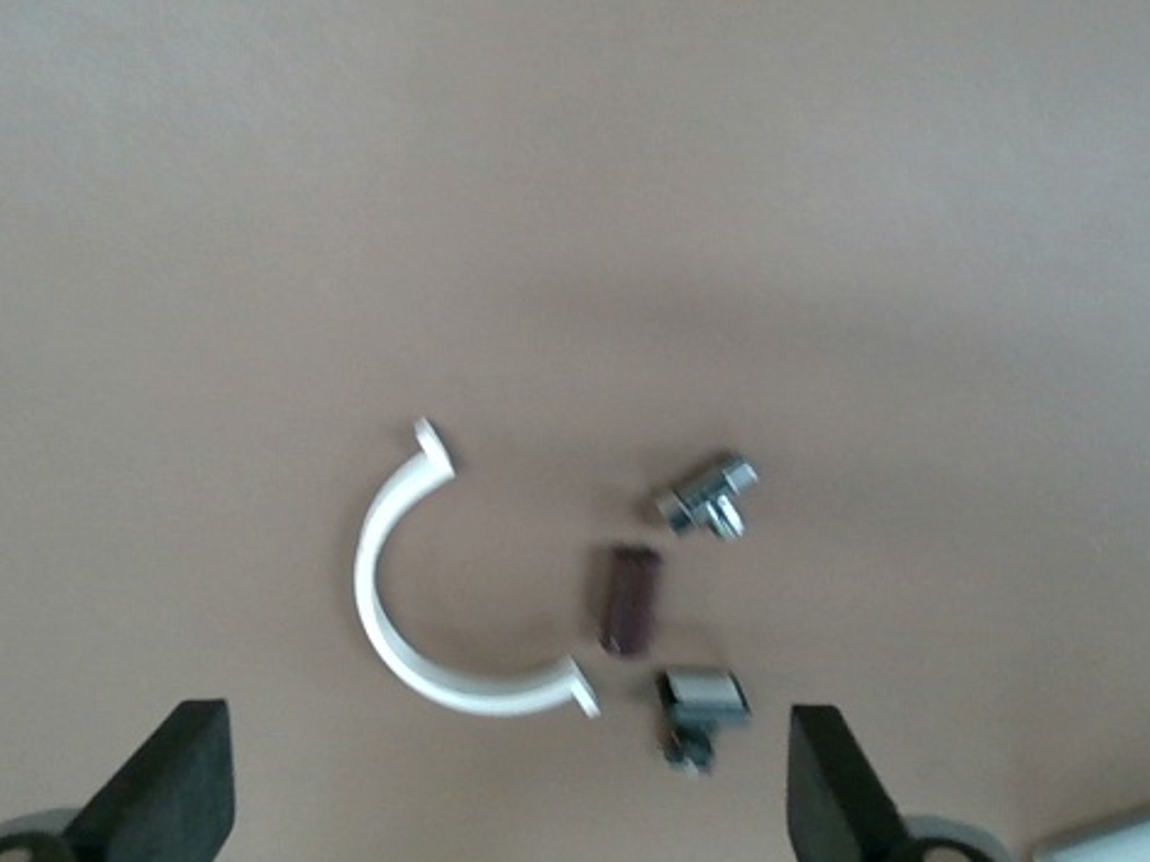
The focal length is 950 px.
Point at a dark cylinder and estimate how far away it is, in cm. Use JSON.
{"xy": [636, 565], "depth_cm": 54.4}
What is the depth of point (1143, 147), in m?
0.55
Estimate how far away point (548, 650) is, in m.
0.57
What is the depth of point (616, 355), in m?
0.54
